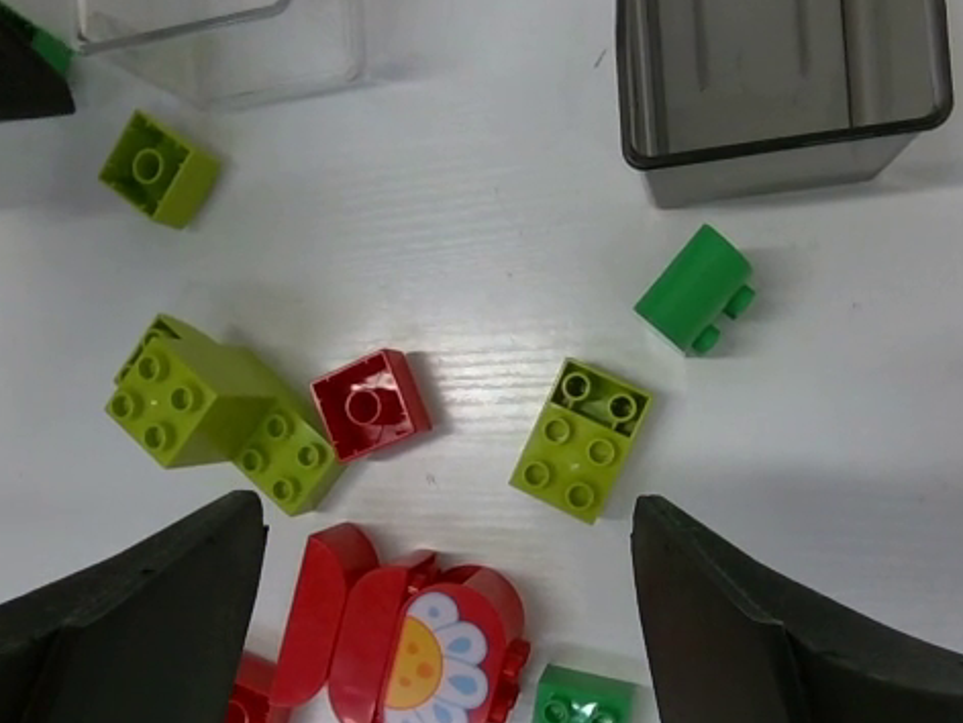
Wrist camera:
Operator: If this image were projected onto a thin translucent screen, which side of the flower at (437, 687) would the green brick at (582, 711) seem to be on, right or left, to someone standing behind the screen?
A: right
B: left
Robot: B
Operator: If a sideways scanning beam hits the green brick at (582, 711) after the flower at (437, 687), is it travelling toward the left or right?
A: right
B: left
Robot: A
